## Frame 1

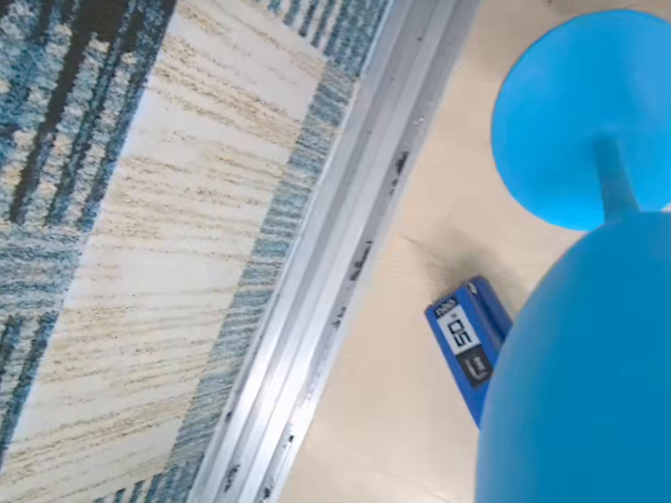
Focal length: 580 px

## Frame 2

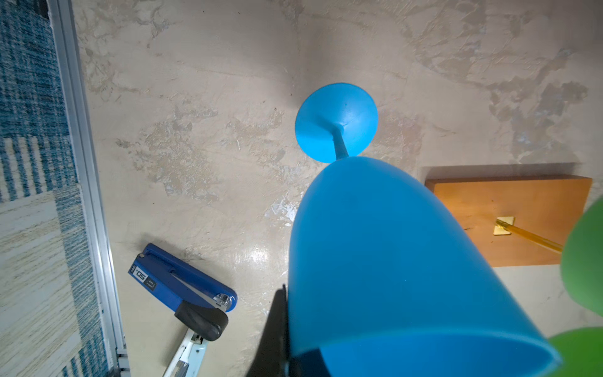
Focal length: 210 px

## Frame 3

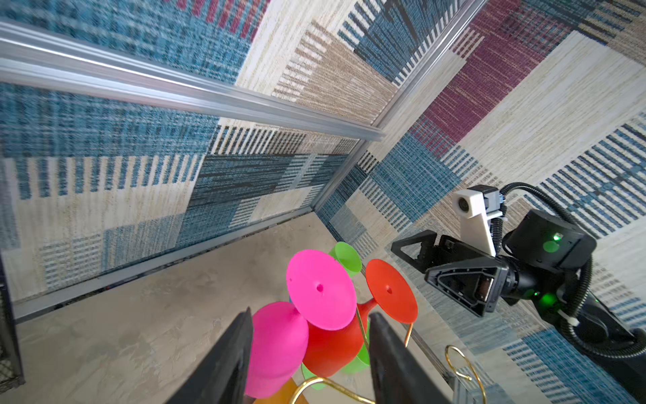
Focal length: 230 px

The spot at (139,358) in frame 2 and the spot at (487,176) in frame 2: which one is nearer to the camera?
the spot at (487,176) in frame 2
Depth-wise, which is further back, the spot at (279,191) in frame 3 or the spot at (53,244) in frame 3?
the spot at (279,191) in frame 3
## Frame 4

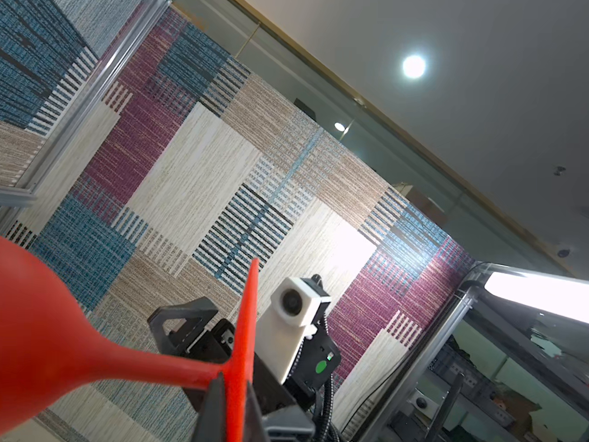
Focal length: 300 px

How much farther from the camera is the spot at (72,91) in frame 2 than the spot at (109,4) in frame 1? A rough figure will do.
67 millimeters
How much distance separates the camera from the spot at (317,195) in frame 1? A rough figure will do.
387 millimeters
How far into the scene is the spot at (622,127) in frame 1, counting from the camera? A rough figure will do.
175 millimeters
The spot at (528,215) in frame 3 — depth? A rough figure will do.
320 millimeters
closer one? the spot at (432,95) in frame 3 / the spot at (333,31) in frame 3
the spot at (333,31) in frame 3
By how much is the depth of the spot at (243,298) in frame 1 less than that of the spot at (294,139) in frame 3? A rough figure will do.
162 millimeters
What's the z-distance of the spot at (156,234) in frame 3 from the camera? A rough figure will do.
458 millimeters
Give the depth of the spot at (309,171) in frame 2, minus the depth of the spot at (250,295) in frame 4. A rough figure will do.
161 millimeters
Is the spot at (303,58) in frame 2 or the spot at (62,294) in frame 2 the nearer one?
the spot at (303,58) in frame 2
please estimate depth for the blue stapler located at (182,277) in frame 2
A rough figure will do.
302 millimeters
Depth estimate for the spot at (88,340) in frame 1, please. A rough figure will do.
295 millimeters
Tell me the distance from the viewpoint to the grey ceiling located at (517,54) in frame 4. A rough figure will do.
1771 millimeters
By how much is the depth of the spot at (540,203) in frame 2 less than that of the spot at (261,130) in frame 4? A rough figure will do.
461 millimeters
